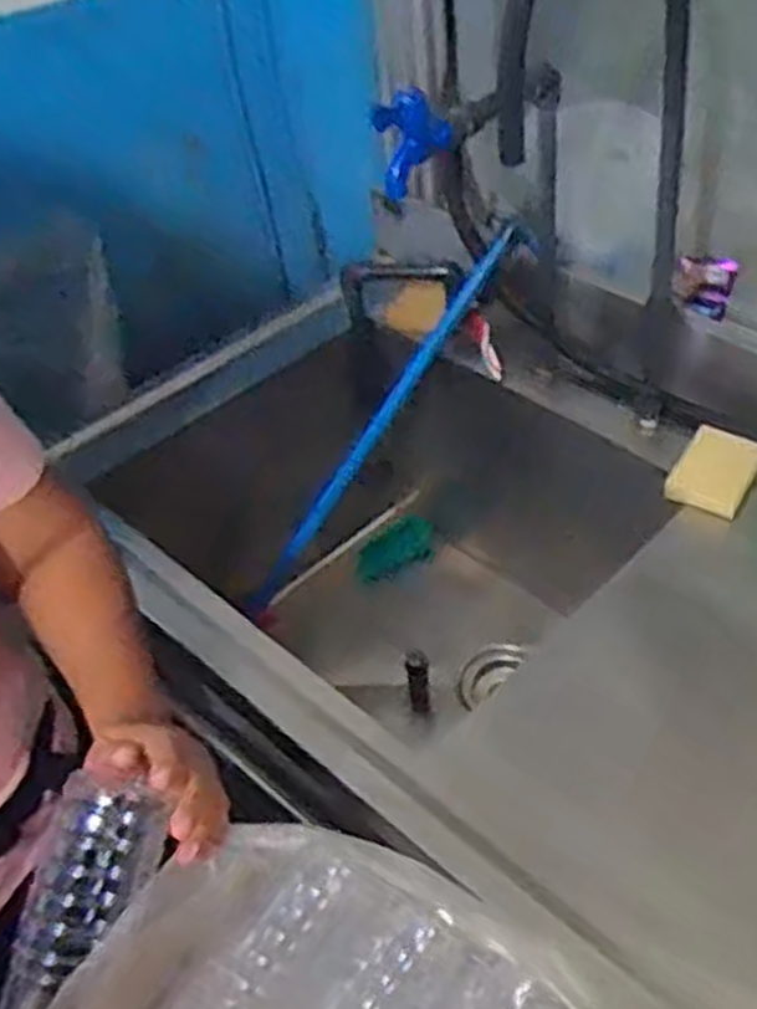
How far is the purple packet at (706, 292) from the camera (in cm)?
121.2
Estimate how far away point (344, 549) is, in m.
1.411
